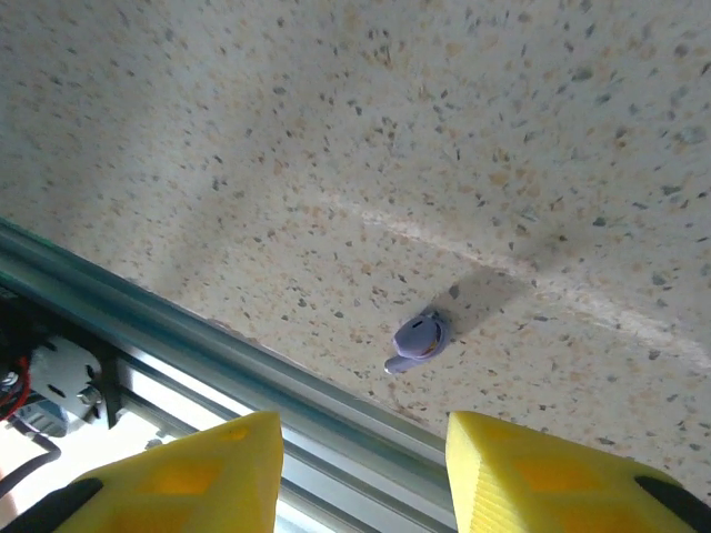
- the lilac earbud axial distance ahead of gripper: 2 inches
- the lilac earbud horizontal side vs hand: right
